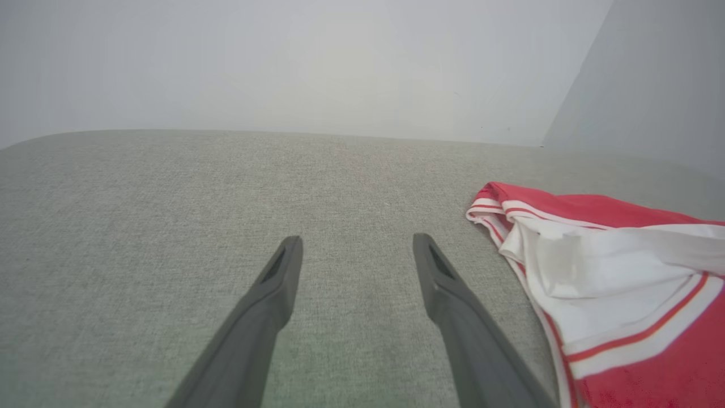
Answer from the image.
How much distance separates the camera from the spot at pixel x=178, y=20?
41.8 centimeters
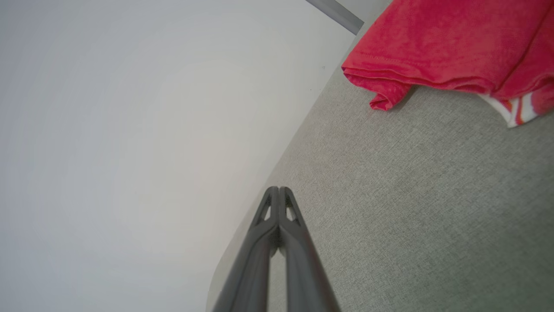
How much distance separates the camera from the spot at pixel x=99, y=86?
52.2 centimeters
